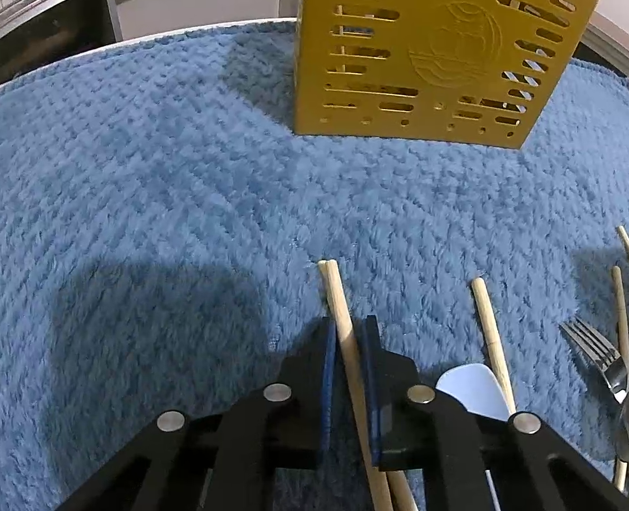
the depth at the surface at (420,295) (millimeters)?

It's about 138 mm away.

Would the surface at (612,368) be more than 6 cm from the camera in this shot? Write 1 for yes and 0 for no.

1

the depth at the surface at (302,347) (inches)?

4.9 in.

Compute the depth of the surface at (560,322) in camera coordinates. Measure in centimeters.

Roughly 13.3 cm from the viewpoint.

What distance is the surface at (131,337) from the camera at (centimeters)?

About 12.1 cm from the camera.

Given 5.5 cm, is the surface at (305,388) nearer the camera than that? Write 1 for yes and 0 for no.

0

